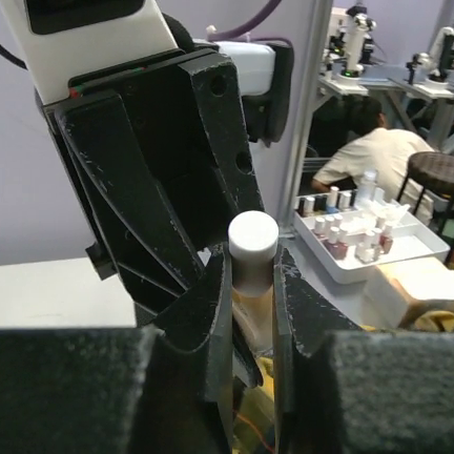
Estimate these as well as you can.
Which is true of the white cap at (253,228) compared with the nail polish bottle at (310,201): it is farther from the camera, or it is closer to the camera?
[A] closer
[B] farther
Answer: A
The camera is staying still. Which way should the nail polish bottle move so it's centred from side to side in the photo?
[A] right
[B] left
Answer: B
